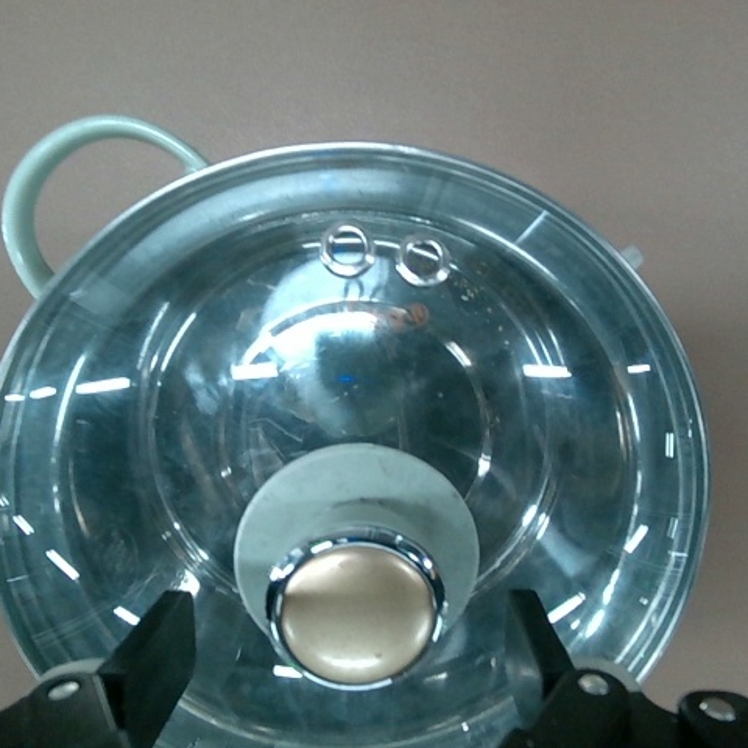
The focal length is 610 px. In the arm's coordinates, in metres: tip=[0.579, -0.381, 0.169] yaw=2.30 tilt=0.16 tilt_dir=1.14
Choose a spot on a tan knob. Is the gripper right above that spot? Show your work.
Tan knob: at (356, 611)
Where the gripper would land: (350, 609)
Offset right in the picture ≈ 0.001 m
Offset up in the picture ≈ 0.009 m
Picture right, in the arm's axes = (cos(yaw), sin(yaw)) = (cos(2.30), sin(2.30)) = (-0.666, 0.746)
Picture up, in the arm's axes = (-sin(yaw), cos(yaw)) = (-0.746, -0.666)
Move = offset right × picture right + offset up × picture up = 0.001 × (-0.666, 0.746) + 0.009 × (-0.746, -0.666) = (-0.007, -0.005) m
New position = tip + move = (0.579, -0.381) + (-0.007, -0.005) = (0.572, -0.386) m
Length of the move = √((-0.007)² + (-0.005)²) = 0.009 m
Lined up (within 0.02 m)? 0.009 < 0.02, so yes
